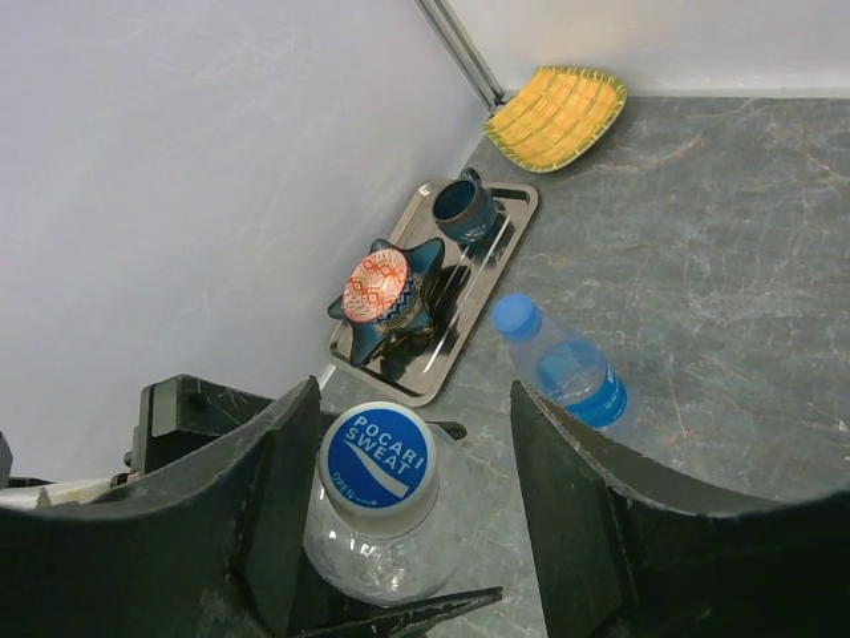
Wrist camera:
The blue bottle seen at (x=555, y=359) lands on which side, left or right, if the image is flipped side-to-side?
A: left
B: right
A
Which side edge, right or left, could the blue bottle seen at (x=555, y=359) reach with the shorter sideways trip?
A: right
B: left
A
